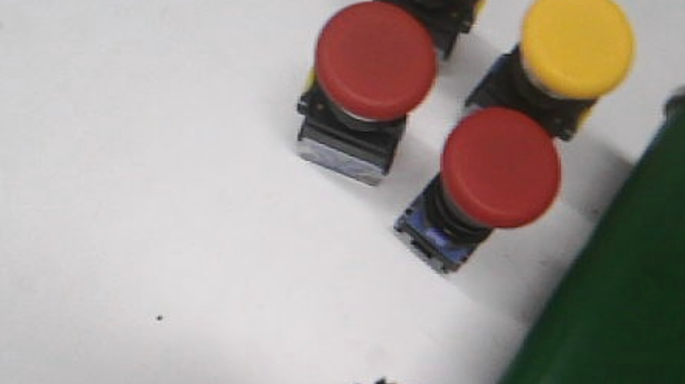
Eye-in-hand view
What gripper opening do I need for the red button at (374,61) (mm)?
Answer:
38mm.
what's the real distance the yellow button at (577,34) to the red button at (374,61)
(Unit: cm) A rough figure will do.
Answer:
7cm.
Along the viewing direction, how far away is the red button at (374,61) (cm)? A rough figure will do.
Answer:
24cm.
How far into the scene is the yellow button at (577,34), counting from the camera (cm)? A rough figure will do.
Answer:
25cm.
